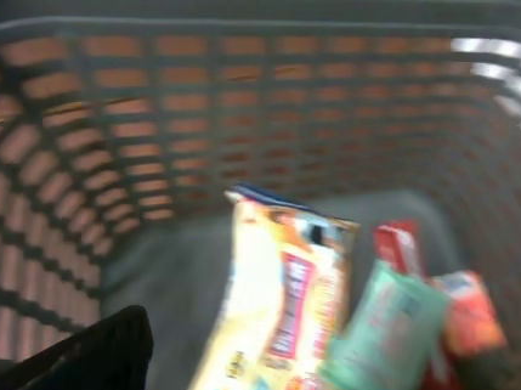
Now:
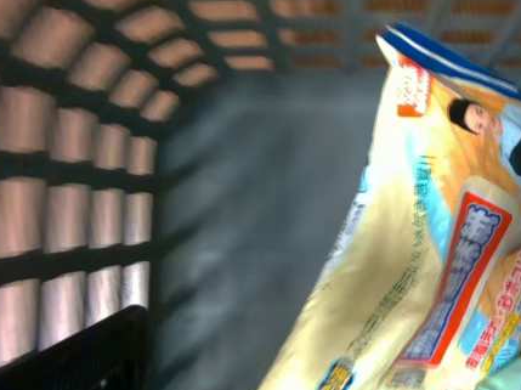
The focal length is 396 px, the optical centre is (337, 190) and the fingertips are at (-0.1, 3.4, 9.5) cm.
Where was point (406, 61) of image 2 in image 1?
[245, 198]
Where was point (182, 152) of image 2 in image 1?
[116, 274]
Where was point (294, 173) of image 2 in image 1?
[189, 274]
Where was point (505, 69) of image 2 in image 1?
[301, 199]
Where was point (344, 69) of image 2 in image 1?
[213, 212]
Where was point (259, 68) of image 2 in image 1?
[165, 217]
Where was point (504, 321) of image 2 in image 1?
[328, 325]
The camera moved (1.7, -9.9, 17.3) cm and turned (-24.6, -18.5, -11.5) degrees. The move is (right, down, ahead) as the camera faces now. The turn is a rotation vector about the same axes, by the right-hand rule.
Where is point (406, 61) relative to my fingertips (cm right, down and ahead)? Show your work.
Match in image 1: (245, 198)
Lens distortion: small
Corrected for the turn = (245, 198) rotated by (24.6, 18.5, 11.5) degrees = (392, 13)
Disparity in y = 13 - 61 = -48 px
Pixels from centre = 13 - 190 = -177 px
Depth = (focal length * move down - pixels from centre * move ahead) / disparity = (396 * (-9.9) - (-177) * 17.3) / (-48) = (-3920.4 - (-3062.1)) / (-48) = -858.3 / (-48) = 17.9 cm
Right of the camera = (x - centre x) * depth / focal length = (406 - 337) * 17.9 / 396 = 3.1 cm
Down from the camera = (y - centre y) * depth / focal length = (61 - 190) * 17.9 / 396 = -5.8 cm
Offset = (right, down, depth) - fingertips = (3.1, -5.8, 17.9) - (-0.1, 3.4, 9.5) = (3.2, -9.2, 8.4) cm
Would closing now pinch that exact spot? no
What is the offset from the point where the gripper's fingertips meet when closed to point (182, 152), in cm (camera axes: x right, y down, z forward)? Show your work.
Match in image 1: (116, 274)
Lens distortion: small
Corrected for the turn = (116, 274) rotated by (24.6, 18.5, 11.5) degrees = (266, 71)
Disparity in x = 266 - 182 = 84 px
Pixels from centre = 266 - 337 = -71 px
Depth = (focal length * move right - pixels from centre * move ahead) / disparity = (396 * 1.7 - (-71) * 17.3) / 84 = (673.2 - (-1228.3)) / 84 = 1901.5 / 84 = 22.6 cm
Right of the camera = (x - centre x) * depth / focal length = (182 - 337) * 22.6 / 396 = -8.8 cm
Down from the camera = (y - centre y) * depth / focal length = (152 - 190) * 22.6 / 396 = -2.2 cm
Offset = (right, down, depth) - fingertips = (-8.8, -2.2, 22.6) - (-0.1, 3.4, 9.5) = (-8.7, -5.6, 13.1) cm
Would closing now pinch that exact spot? no
